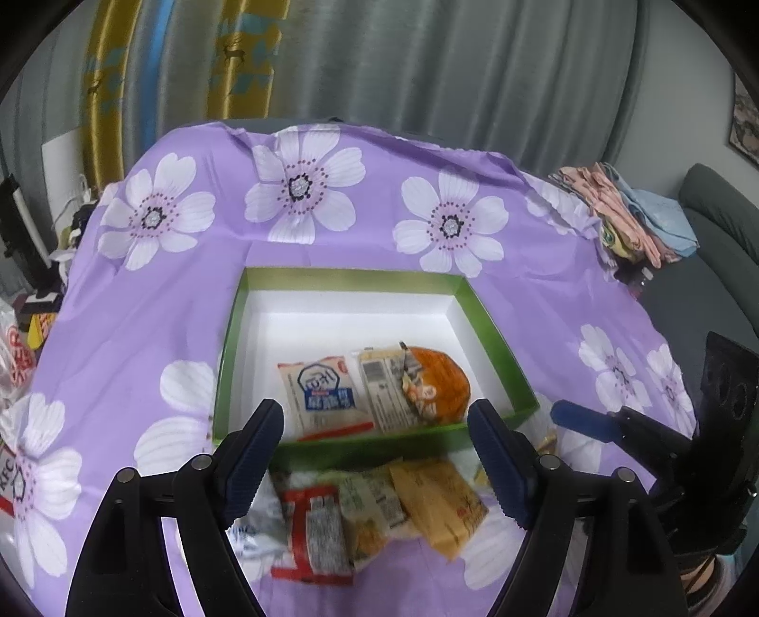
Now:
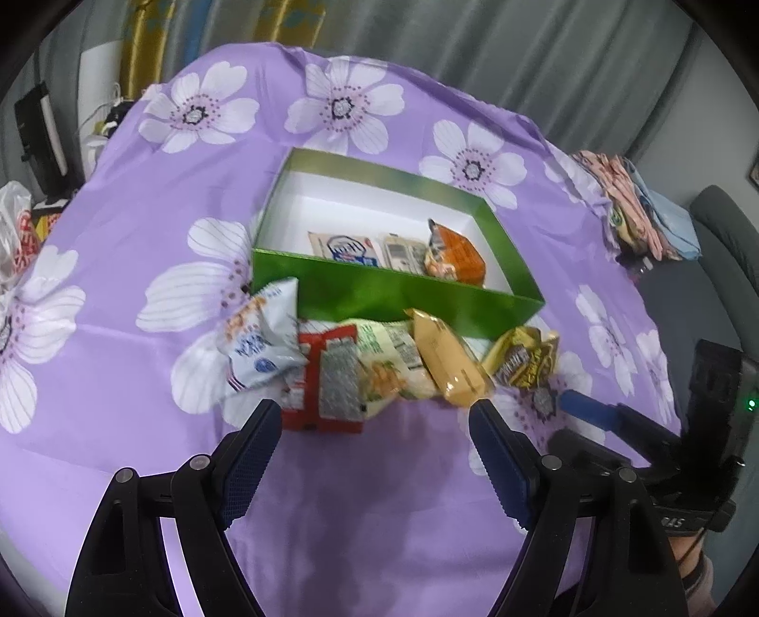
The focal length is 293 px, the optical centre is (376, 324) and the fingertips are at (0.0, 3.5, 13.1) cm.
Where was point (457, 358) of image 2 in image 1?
[439, 508]
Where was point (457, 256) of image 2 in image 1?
[437, 375]
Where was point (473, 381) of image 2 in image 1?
[456, 531]
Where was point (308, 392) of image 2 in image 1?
[298, 556]
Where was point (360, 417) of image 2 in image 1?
[350, 571]
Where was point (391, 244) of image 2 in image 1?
[367, 363]
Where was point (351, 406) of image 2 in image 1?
[340, 564]
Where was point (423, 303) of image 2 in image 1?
[403, 445]
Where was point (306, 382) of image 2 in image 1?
[295, 547]
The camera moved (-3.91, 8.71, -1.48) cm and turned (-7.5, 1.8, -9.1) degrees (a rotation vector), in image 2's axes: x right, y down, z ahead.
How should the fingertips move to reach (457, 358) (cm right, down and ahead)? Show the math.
In image 1: (439, 508)
Lens distortion: too large to triangulate
Estimated depth ≈ 20.5 cm
Right of the camera ≈ 5.8 cm
Down from the camera ≈ 2.5 cm
Offset = (right, down, depth) − fingertips = (5.8, 2.5, 20.5) − (0.0, 3.5, 13.1) = (5.8, -1.0, 7.4) cm
Between the fingers? no
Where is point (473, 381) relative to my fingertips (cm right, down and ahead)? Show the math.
In image 1: (456, 531)
Lens distortion: too large to triangulate
Estimated depth ≈ 19.4 cm
Right of the camera ≈ 6.8 cm
Down from the camera ≈ 4.0 cm
Offset = (right, down, depth) − fingertips = (6.8, 4.0, 19.4) − (0.0, 3.5, 13.1) = (6.8, 0.5, 6.3) cm
Between the fingers? no
